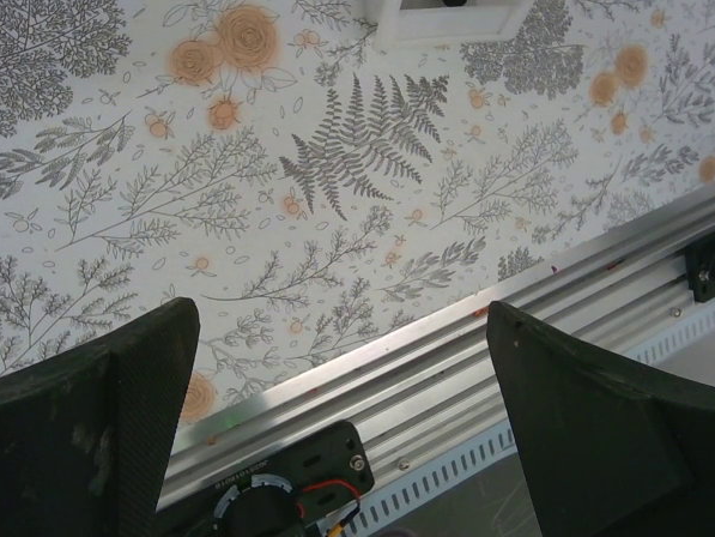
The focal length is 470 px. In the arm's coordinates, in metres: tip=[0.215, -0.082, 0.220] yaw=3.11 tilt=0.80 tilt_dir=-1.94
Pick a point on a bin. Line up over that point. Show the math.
Bin: pixel (437, 16)
Spot straight below the gripper: (249, 241)
Error right in the picture ≈ 0.129 m
Error up in the picture ≈ 0.160 m
Picture right, in the arm's axes = (cos(yaw), sin(yaw)) = (cos(3.11), sin(3.11)) = (-1.000, 0.032)
Picture up, in the arm's axes = (-sin(yaw), cos(yaw)) = (-0.032, -1.000)
Move = error right · picture right + error up · picture up = 0.129 · (-1.000, 0.032) + 0.160 · (-0.032, -1.000) = (-0.134, -0.156) m
Target = tip + move = (0.215, -0.082) + (-0.134, -0.156) = (0.081, -0.238) m
Distance to move = √((-0.134)² + (-0.156)²) = 0.206 m
Already lined up (within 0.02 m)? 0.206 ≥ 0.02, so no
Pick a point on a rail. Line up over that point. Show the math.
Rail: pixel (581, 302)
Spot straight below the gripper: (249, 241)
Error right in the picture ≈ 0.334 m
Error up in the picture ≈ -0.075 m
Picture right, in the arm's axes = (cos(yaw), sin(yaw)) = (cos(3.11), sin(3.11)) = (-1.000, 0.032)
Picture up, in the arm's axes = (-sin(yaw), cos(yaw)) = (-0.032, -1.000)
Move = error right · picture right + error up · picture up = 0.334 · (-1.000, 0.032) + (-0.075) · (-0.032, -1.000) = (-0.332, 0.086) m
Target = tip + move = (0.215, -0.082) + (-0.332, 0.086) = (-0.117, 0.004) m
Distance to move = √((-0.332)² + 0.086²) = 0.343 m
Already lined up (within 0.02 m)? 0.343 ≥ 0.02, so no
